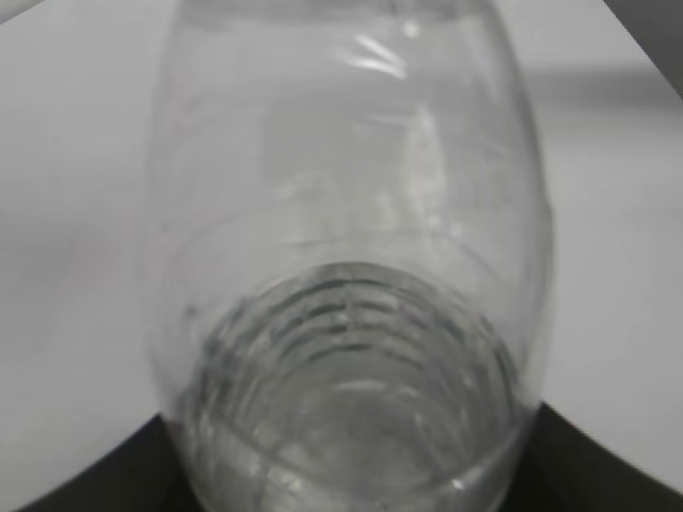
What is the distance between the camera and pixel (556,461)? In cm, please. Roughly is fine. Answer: 8 cm.
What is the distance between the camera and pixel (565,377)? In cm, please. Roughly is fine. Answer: 17 cm.
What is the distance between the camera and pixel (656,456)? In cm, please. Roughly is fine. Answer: 15 cm.
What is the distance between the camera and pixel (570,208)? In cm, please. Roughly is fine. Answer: 25 cm.
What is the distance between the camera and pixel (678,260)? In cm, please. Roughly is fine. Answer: 22 cm.
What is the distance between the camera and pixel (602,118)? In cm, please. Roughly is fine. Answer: 31 cm.
